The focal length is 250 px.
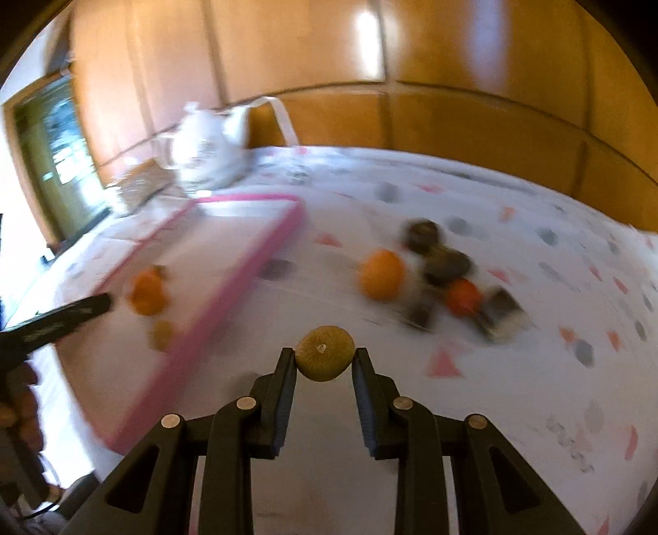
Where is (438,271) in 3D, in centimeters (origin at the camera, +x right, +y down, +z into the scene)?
(9.0, -1.1, 18.3)

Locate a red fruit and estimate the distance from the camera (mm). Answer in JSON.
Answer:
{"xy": [463, 296], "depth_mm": 169}

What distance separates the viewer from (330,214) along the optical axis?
11.63 inches

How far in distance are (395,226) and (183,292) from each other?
9.33 inches

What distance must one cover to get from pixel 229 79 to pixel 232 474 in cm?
66.1

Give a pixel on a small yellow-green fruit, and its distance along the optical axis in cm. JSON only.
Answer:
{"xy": [325, 350], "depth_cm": 10.8}

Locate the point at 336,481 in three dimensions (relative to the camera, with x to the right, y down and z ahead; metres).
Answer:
(0.007, 0.105, 0.106)

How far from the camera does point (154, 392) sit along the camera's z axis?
12.5cm

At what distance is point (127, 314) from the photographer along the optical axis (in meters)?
0.211

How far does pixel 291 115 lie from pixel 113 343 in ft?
1.639

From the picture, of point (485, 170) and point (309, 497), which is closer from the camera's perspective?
point (309, 497)

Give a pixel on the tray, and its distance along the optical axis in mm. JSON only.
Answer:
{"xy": [246, 284], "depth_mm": 211}

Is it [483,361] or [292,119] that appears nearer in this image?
[483,361]

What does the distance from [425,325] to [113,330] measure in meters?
0.293

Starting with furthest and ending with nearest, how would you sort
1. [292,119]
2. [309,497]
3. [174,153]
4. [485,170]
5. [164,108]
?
[164,108] > [292,119] > [174,153] > [485,170] > [309,497]

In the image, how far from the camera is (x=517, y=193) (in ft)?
1.019

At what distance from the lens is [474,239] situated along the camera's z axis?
0.248m

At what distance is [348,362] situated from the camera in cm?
11.0

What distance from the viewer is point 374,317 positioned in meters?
0.187

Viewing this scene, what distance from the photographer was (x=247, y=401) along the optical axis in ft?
0.255
